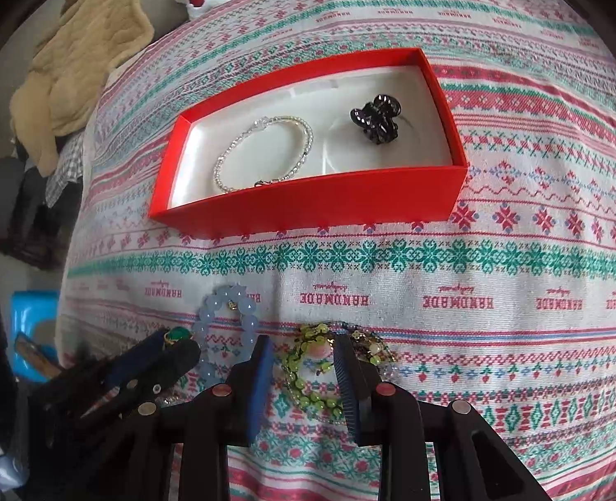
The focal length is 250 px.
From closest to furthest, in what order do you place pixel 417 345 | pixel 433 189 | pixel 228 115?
pixel 433 189, pixel 417 345, pixel 228 115

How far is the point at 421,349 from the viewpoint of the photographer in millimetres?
119

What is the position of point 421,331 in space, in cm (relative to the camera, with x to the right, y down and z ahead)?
(6.1, 4.2, 12.1)

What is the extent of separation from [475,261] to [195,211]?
0.159 m

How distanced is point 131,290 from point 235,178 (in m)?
0.152

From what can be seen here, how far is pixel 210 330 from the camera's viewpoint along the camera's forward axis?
0.166 meters

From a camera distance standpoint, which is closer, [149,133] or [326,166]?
[326,166]

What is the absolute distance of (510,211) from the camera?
0.373ft

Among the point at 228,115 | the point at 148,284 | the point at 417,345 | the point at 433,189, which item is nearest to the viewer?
the point at 433,189

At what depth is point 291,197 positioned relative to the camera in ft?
0.391

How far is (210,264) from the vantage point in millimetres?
183

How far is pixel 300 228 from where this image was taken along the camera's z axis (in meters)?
0.159

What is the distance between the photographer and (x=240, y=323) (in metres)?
0.160

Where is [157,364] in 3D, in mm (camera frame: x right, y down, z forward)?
(-82, 60, 109)

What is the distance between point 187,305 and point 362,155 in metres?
0.159

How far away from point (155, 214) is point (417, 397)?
0.190 m

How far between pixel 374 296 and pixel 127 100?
0.548 metres

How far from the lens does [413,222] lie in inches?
5.43

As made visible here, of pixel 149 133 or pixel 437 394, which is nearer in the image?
pixel 437 394

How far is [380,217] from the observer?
0.135 metres

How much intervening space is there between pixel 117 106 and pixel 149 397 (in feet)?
1.849

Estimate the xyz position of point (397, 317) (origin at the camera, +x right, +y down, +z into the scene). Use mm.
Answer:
(49, 36, 128)

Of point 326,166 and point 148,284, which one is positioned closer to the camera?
point 326,166
